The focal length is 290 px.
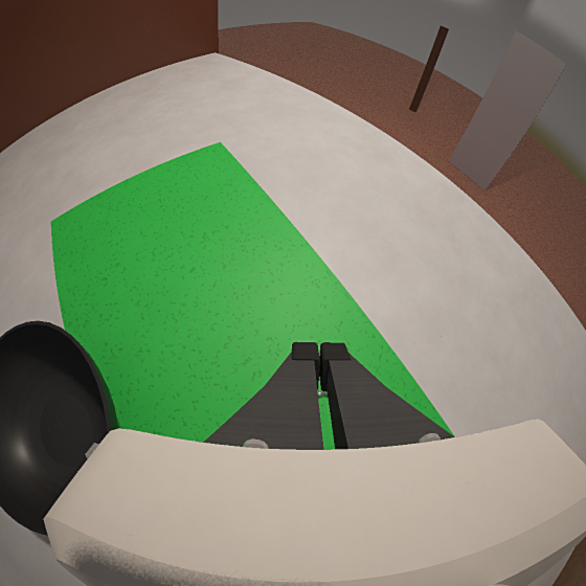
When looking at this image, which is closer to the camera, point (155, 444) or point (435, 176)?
point (155, 444)

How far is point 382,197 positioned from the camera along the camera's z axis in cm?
34.3

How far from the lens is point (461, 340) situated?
0.261 metres

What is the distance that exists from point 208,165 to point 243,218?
0.109 m

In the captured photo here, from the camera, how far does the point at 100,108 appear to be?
1.391 ft

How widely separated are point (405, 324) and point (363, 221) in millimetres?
130

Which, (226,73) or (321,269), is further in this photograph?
(226,73)

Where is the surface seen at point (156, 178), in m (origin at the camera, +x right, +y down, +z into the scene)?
(-0.178, -0.149, 0.322)

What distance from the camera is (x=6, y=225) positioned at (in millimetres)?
272

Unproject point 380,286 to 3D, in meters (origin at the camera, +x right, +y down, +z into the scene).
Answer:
(0.089, -0.007, 0.280)

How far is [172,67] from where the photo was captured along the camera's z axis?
20.90 inches

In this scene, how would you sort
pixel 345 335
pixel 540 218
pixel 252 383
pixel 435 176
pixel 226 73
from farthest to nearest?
pixel 540 218, pixel 226 73, pixel 435 176, pixel 345 335, pixel 252 383

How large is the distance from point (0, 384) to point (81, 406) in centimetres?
9.2

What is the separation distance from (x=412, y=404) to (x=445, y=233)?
0.222m

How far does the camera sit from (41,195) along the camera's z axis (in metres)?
0.301

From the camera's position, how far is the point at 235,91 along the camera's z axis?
456 mm

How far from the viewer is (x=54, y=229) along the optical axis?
27.4cm

